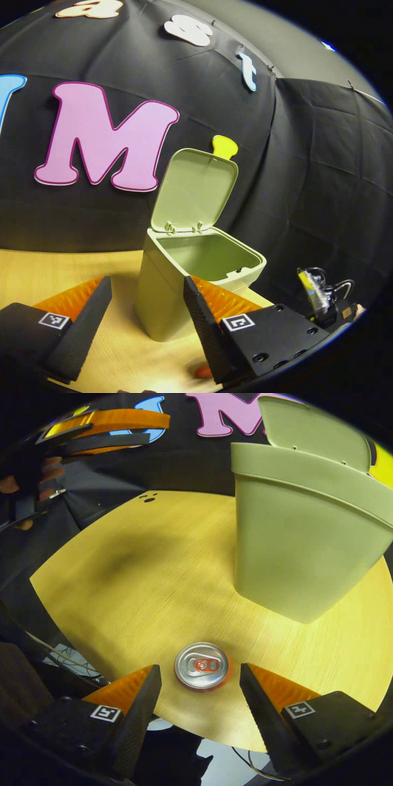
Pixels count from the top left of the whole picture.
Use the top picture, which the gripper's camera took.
- the surface at x=230, y=130 distance from lens (inches): 25.4
- measured depth of the round wooden table at x=15, y=283 (inches): 8.7
- camera-nearest of the surface at x=272, y=282 and the surface at x=23, y=111: surface at x=23, y=111
- distance the surface at x=230, y=130 to the round wooden table at x=15, y=283 (inches): 37.3
